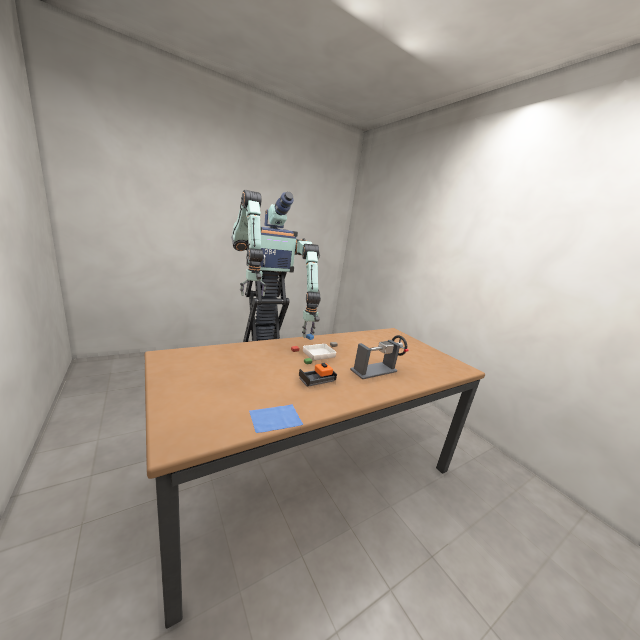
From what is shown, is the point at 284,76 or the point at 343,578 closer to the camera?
the point at 343,578

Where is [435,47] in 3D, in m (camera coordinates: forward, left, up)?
(1.797, -0.752, 1.774)

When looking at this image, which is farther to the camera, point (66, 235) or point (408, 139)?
point (408, 139)

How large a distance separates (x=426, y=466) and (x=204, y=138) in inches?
134.02

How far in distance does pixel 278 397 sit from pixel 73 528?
1.207 meters

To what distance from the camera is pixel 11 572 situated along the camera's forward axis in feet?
3.738

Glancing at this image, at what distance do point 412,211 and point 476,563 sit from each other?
2.799 metres

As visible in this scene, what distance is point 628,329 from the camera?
5.328ft

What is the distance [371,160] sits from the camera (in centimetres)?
334.8

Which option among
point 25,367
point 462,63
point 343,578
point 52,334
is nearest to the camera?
point 343,578

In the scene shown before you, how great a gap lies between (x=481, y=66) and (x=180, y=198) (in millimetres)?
2656

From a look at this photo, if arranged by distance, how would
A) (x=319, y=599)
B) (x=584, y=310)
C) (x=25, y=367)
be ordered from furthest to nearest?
(x=584, y=310), (x=25, y=367), (x=319, y=599)

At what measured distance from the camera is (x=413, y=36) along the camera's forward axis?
5.672 feet

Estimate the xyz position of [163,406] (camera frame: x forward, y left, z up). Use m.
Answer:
(1.036, 0.587, -0.325)

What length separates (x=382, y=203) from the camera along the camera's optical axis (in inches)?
127.22

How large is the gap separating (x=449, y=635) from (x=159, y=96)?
3.932 metres

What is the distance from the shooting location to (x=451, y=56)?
1.860 m

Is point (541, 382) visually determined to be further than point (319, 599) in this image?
Yes

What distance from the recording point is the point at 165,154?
2511 millimetres

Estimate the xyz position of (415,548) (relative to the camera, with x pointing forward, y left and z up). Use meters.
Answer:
(1.445, -0.500, -1.196)

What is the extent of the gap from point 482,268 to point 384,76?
1735 mm

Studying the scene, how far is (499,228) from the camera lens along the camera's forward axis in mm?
2184

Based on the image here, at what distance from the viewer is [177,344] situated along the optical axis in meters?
3.130
